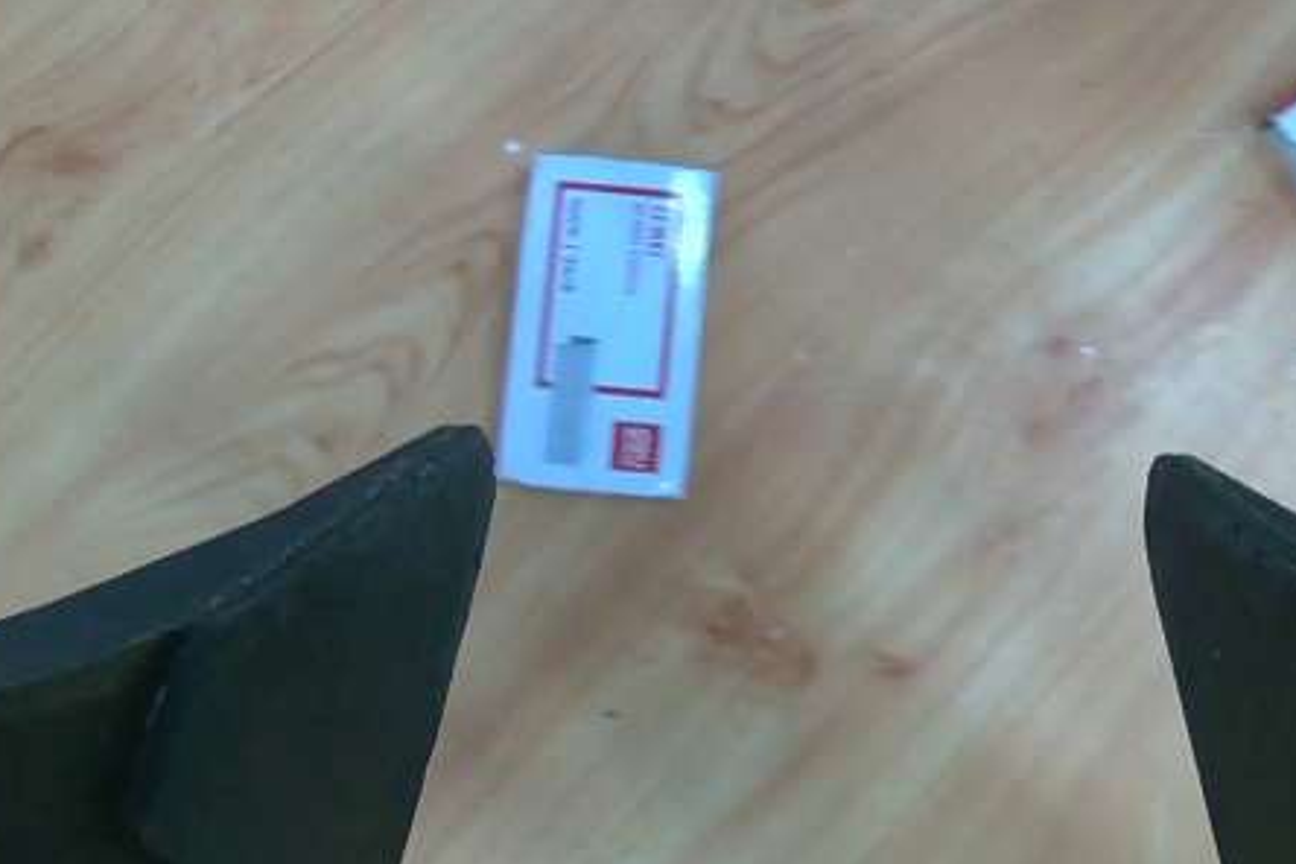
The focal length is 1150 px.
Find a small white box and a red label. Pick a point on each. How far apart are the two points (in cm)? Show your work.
Small white box: at (614, 232), depth ≈ 23.5 cm
Red label: at (634, 442), depth ≈ 23.3 cm
Offset in the image plane ≈ 4.3 cm
Depth offset = 23.5 − 23.3 = 0.2 cm
Distance = √(offset in the image plane² + depth offset²) = √(4.3² + 0.2²) = 4.3 cm
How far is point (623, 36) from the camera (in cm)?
25.4
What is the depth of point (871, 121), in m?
0.256
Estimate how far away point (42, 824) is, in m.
0.066
